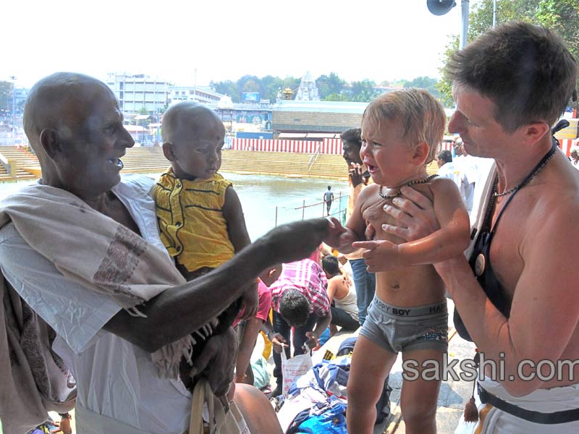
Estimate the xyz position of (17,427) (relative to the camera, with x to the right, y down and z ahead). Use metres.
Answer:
(-0.71, 0.55, 1.32)

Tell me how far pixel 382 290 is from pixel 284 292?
2.25 m

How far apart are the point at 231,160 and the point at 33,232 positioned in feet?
5.62

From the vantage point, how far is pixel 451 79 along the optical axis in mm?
1313

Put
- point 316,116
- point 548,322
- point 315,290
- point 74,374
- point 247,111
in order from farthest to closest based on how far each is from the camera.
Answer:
point 315,290
point 316,116
point 247,111
point 74,374
point 548,322

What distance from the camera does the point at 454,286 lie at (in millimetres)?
1309

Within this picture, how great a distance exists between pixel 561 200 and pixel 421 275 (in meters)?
0.64

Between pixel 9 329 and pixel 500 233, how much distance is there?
4.18 ft

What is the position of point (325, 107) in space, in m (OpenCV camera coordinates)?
(0.18, -0.55, 2.50)

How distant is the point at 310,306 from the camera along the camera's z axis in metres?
3.99

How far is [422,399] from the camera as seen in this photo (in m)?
1.71

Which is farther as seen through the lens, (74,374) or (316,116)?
(316,116)

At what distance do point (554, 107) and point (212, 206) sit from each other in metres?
1.12

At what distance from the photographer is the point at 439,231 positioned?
1426 millimetres

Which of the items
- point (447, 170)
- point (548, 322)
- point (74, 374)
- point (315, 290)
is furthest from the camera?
point (447, 170)

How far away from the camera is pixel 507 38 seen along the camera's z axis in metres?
1.19

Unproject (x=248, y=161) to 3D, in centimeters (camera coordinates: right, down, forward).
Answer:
(-27, -37, 335)

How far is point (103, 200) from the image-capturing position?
54.6 inches

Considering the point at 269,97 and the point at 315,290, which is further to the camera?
the point at 315,290

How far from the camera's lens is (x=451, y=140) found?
25.3 ft

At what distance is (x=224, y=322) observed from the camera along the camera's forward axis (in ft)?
4.72

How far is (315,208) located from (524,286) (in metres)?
2.72
